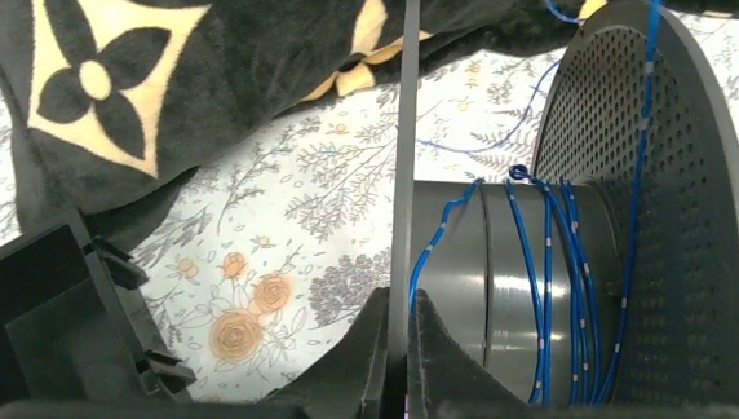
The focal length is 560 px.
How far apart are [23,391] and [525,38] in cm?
48.4

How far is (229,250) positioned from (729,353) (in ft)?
1.296

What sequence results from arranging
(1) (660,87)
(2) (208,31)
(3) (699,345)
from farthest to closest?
1. (2) (208,31)
2. (1) (660,87)
3. (3) (699,345)

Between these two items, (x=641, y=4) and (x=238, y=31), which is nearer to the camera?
(x=641, y=4)

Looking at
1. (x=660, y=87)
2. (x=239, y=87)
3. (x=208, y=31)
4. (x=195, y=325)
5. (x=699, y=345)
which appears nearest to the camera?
(x=699, y=345)

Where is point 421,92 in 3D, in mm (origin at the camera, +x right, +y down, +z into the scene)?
(47, -103, 492)

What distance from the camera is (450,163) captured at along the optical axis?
0.463 meters

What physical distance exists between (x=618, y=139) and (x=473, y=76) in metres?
0.355

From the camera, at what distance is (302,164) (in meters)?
0.474

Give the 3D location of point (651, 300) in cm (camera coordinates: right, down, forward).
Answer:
(6.8, 2.2, 12.8)

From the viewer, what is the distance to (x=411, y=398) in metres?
0.078

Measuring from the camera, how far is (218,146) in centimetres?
42.8

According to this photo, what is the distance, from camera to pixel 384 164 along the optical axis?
469 millimetres

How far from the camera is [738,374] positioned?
9.5cm

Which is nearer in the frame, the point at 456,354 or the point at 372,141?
the point at 456,354

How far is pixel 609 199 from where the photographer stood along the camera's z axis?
0.511 feet

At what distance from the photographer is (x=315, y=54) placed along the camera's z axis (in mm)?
410

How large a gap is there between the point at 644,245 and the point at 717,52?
1.497 feet

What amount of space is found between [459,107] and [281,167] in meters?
0.161

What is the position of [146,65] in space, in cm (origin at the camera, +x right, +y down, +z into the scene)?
(-14.1, -9.2, 36.6)

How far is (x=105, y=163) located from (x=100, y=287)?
0.090 metres

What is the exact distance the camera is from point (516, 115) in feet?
1.563

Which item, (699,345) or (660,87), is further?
(660,87)
